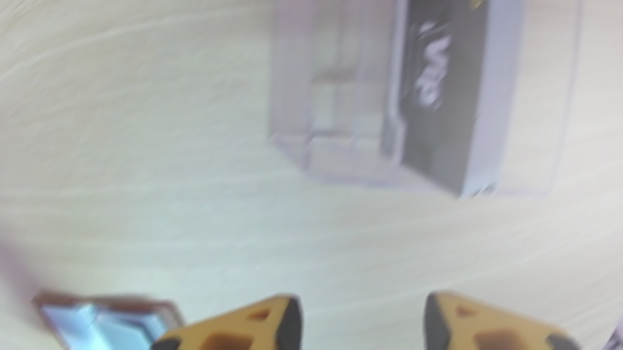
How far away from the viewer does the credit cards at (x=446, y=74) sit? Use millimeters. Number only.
126

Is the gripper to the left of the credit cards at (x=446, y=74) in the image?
Yes

